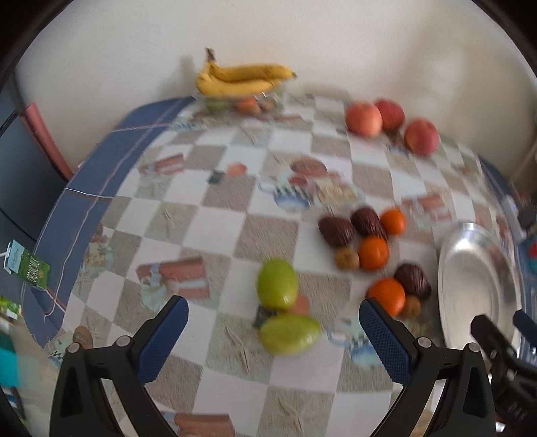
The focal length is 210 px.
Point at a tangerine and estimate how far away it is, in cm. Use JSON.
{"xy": [373, 251], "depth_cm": 18.6}
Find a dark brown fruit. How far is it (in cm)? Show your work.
Location: (336, 229)
Edges: (323, 236), (351, 223)
Apparent size = sqrt((351 - 323)**2 + (236 - 223)**2) = 31 px
Physical size ~ 3.2 cm
Distance = focal length * physical size / apparent size = 210 * 3.2 / 31 = 21.7 cm
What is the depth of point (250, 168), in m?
0.276
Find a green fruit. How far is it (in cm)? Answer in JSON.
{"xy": [288, 332], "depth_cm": 15.1}
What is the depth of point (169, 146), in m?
0.315
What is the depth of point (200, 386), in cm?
14.9
